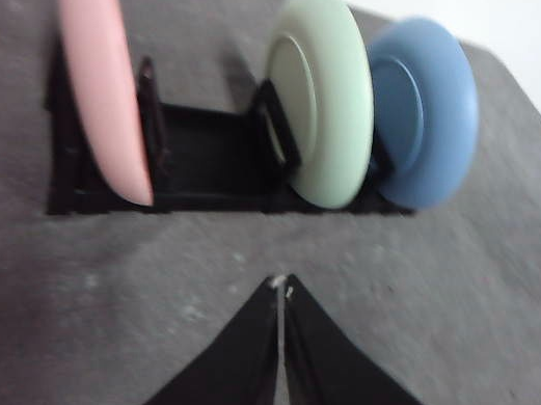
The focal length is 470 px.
Is the blue plate at (x=424, y=88) found on the right side of the jaws from the camera's view?
=> yes
How far ahead of the fingertips is the blue plate at (x=424, y=88), measured along the gripper's pointing direction? No need to be exact.
=> approx. 31 centimetres
